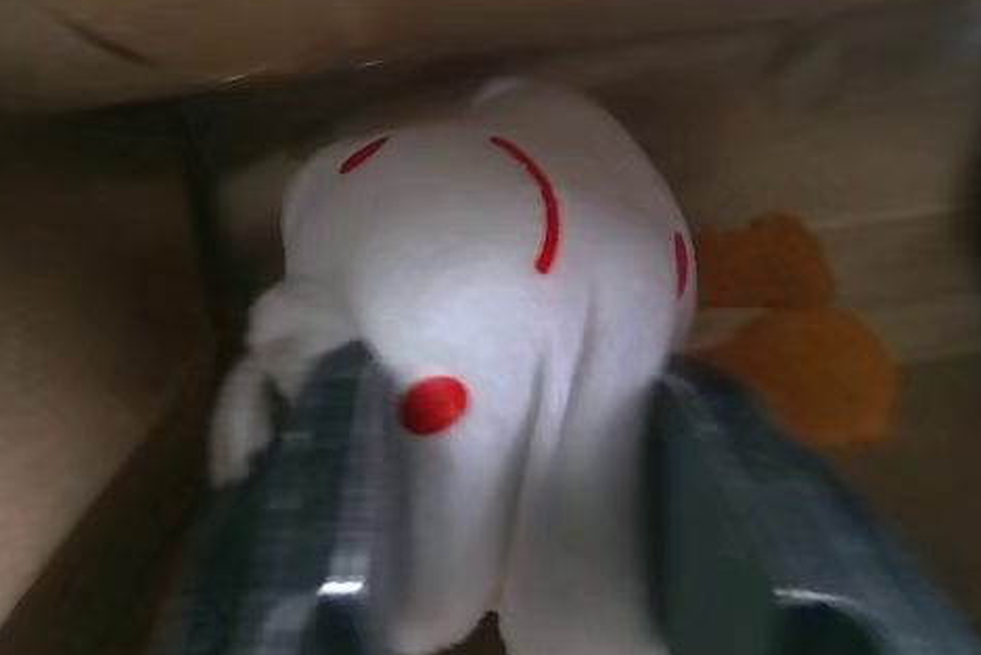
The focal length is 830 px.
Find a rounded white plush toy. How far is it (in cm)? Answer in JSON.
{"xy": [484, 337], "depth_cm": 8.3}
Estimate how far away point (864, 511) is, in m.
0.066
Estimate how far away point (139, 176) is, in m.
0.128
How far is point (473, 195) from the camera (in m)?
0.092
